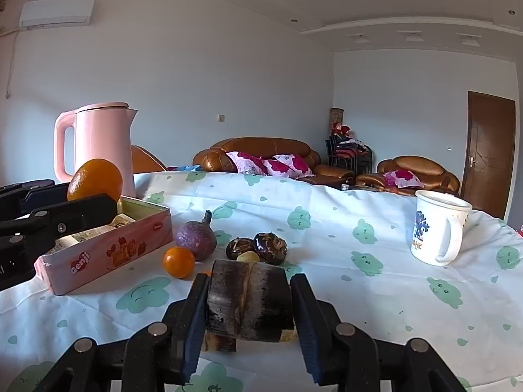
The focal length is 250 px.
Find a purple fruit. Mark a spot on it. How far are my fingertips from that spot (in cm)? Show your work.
Where the fingertips would meet: pixel (251, 284), depth ≈ 12.9 cm
Purple fruit: pixel (196, 236), depth ≈ 29.4 cm
Forward = object depth - fingertip depth = 29.4 - 12.9 = 16.5 cm
Right of the fingertips ≈ -6.3 cm
Down from the fingertips ≈ -1.0 cm
Distance = √(forward² + right² + down²) = √(16.5² + (-6.3)² + (-1.0)²) = 17.7 cm
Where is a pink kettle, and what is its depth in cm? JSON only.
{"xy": [102, 126], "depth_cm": 41.8}
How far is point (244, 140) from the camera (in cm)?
306.6
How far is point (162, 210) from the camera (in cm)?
33.5
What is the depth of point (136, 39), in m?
2.045
